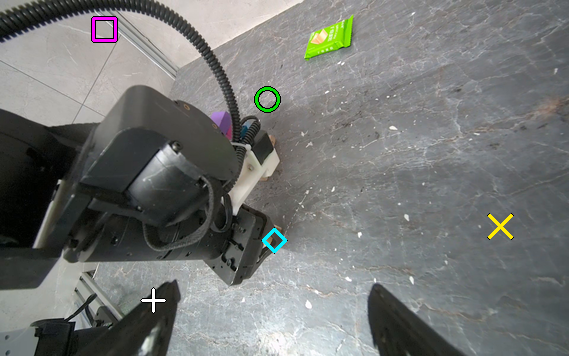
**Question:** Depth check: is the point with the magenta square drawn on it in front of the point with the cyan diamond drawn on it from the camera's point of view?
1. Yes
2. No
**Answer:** 2

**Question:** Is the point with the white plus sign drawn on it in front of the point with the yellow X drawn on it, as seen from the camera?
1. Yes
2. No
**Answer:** 1

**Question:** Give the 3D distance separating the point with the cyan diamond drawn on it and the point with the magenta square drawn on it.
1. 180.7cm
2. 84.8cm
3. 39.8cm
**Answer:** 2

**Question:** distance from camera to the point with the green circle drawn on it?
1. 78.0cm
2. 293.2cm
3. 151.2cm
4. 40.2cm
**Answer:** 4

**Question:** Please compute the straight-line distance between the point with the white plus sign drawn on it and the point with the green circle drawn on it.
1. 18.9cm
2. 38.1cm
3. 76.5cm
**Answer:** 2

